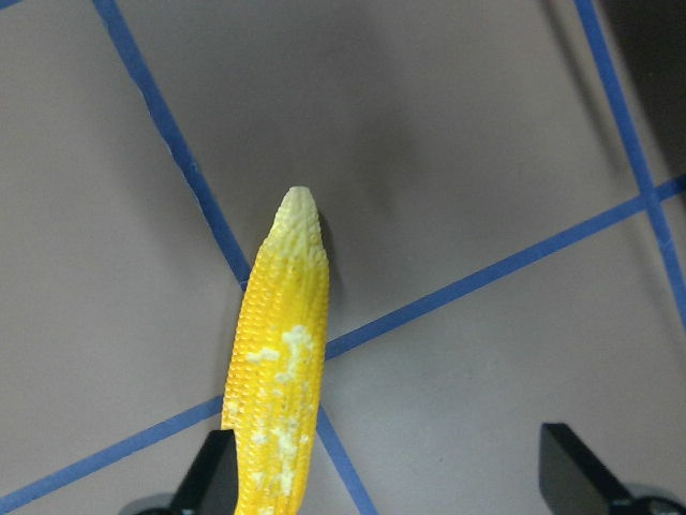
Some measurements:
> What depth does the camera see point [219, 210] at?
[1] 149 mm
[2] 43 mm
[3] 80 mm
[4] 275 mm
[4]
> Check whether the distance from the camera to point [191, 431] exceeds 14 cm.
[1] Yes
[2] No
[1]
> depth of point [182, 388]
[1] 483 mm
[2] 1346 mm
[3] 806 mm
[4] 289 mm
[4]
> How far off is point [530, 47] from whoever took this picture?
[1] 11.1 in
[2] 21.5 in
[1]
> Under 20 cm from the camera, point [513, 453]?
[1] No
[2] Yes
[1]
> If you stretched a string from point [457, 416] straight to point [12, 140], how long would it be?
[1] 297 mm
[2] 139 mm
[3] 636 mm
[1]
